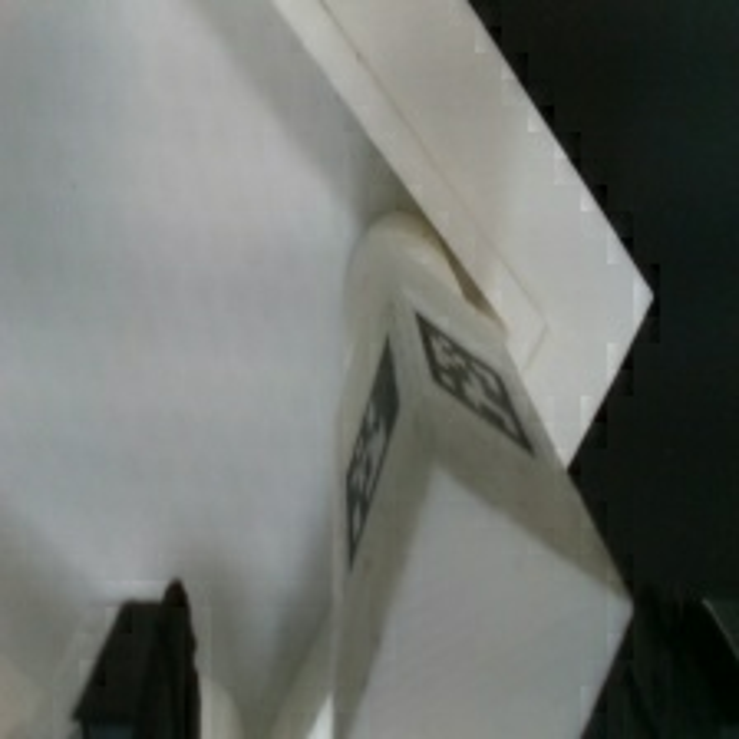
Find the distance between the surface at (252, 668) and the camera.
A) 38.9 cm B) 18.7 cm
B

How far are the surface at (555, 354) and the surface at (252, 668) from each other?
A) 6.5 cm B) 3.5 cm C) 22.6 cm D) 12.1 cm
D

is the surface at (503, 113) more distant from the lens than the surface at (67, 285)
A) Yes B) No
B

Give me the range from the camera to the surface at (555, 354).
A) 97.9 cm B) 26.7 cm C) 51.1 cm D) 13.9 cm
D

